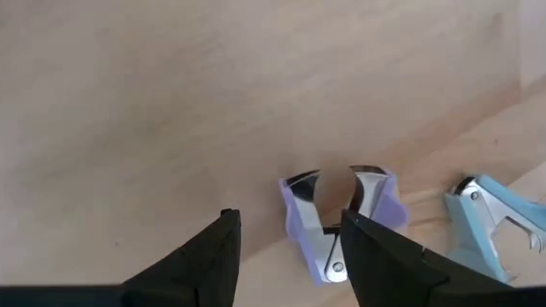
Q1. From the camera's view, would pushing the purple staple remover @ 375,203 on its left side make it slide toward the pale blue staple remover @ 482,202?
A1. yes

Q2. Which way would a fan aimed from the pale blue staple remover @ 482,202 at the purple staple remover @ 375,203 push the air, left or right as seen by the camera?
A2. left

